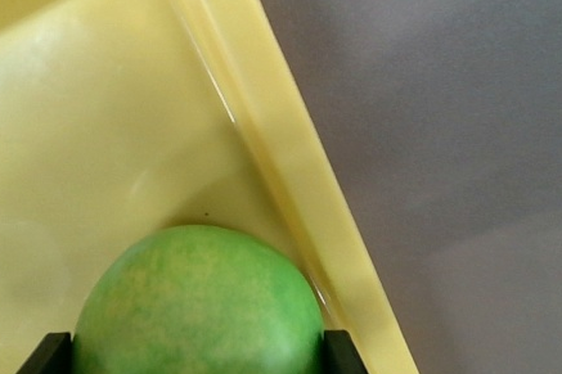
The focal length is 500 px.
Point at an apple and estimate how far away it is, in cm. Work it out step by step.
Position in the image: (198, 351)
Edge pixels: (73, 348), (322, 348)
Apparent size = 322 - 73 = 249 px
Physical size ≈ 7.1 cm
Distance from the camera = focal length * physical size / apparent size = 500 * 7.1 / 249 = 14.3 cm
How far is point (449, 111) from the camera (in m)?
0.166
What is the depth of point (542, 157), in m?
0.172
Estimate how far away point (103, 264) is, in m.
0.195
